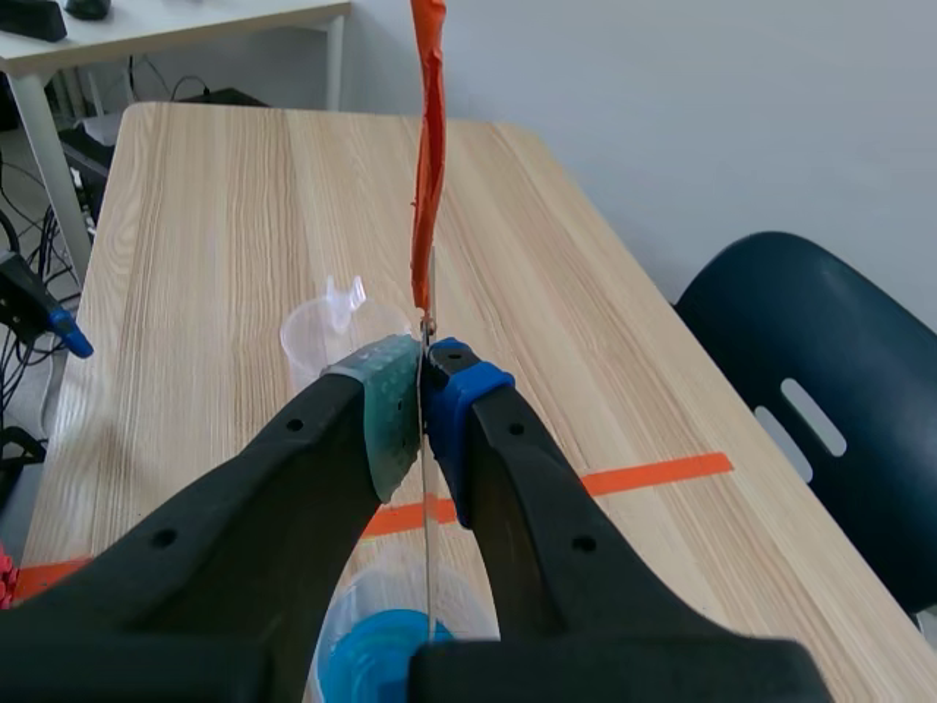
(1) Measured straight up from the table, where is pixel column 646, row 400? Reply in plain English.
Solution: Its height is 0.0 centimeters.
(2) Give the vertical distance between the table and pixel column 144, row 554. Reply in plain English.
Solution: Its height is 32.5 centimeters.
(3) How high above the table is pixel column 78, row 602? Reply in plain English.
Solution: It's 32.7 centimeters up.
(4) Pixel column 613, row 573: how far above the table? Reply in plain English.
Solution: Its height is 33.2 centimeters.
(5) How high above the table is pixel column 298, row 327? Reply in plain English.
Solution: Its height is 8.0 centimeters.
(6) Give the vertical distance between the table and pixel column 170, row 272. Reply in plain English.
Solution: Its height is 0.0 centimeters.
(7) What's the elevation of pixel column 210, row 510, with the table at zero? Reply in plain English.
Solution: It's 32.3 centimeters up.
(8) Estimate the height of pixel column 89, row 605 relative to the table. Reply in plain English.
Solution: It's 32.8 centimeters up.
